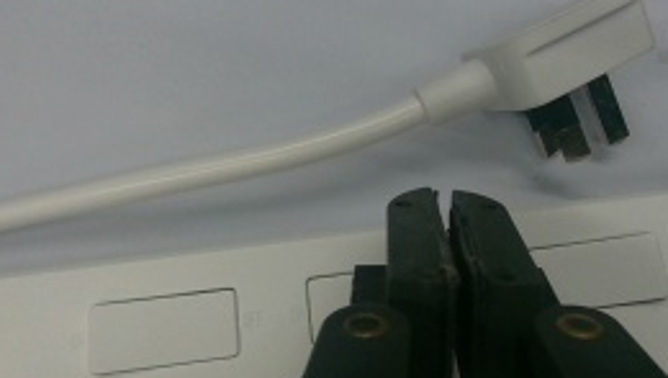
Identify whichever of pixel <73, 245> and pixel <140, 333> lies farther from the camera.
pixel <73, 245>
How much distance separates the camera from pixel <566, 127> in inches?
approx. 5 inches
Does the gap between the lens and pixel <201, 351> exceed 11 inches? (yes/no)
no
